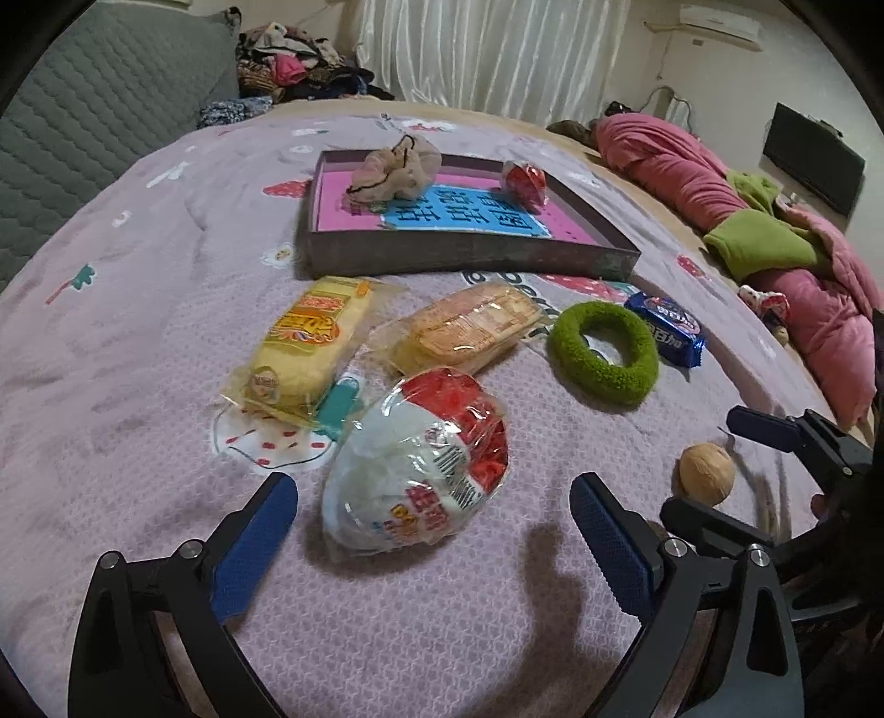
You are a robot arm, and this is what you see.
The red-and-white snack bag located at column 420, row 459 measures five centimetres across.
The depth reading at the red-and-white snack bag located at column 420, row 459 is nine centimetres.
